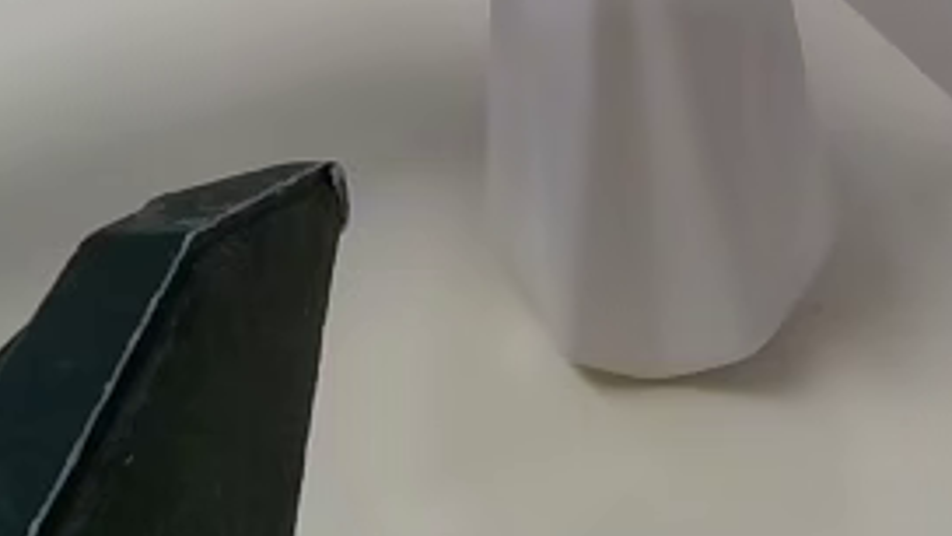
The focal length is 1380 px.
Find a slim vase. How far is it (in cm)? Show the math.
Location: (642, 57)
Opposite edges: (492, 39), (800, 32)
Size in the image = sqrt((800 - 492)**2 + (39 - 32)**2) = 308 px
Real size ~ 6.4 cm
Depth = focal length * real size / size in the image = 1380 * 6.4 / 308 = 28.7 cm
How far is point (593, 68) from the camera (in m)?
0.27
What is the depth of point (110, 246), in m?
0.08
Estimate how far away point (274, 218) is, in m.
0.09
